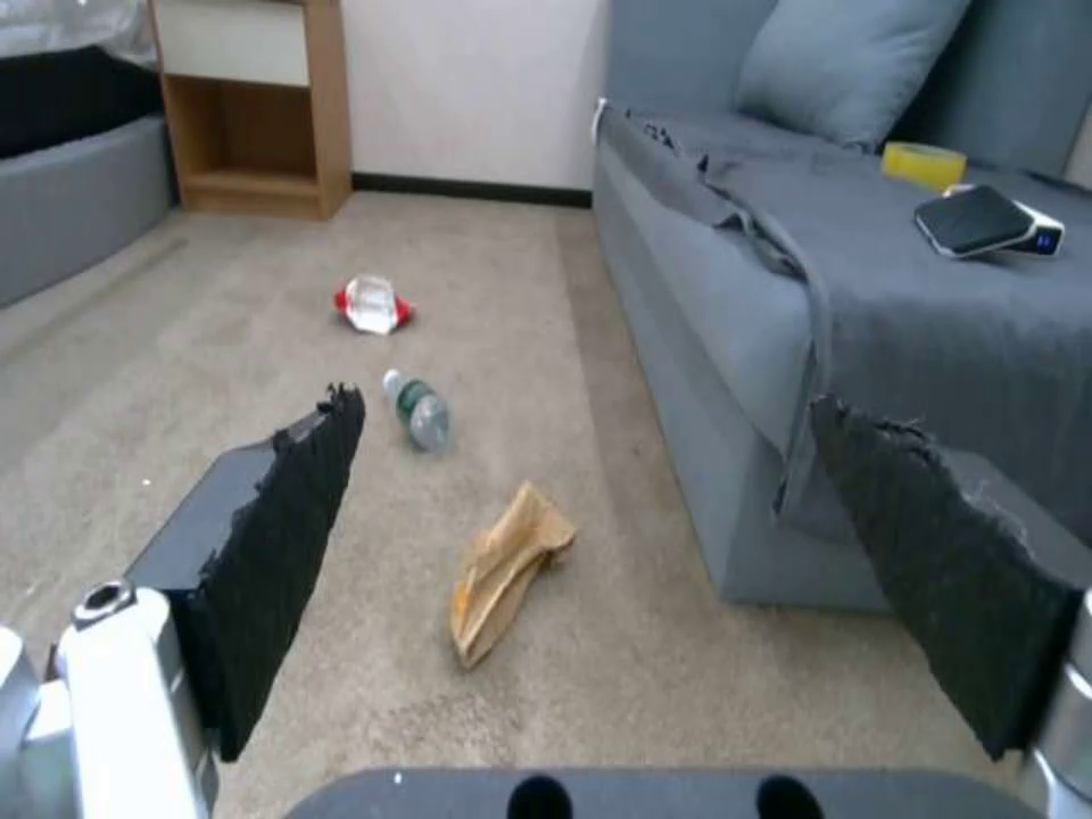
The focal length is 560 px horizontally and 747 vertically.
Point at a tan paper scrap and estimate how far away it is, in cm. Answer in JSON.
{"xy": [502, 568], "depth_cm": 60.9}
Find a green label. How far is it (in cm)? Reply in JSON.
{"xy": [418, 411], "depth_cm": 80.2}
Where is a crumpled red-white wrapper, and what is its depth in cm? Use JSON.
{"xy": [372, 305], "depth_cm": 110.6}
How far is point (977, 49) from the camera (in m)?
1.09
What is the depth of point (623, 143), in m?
1.19
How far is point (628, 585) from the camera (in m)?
0.68
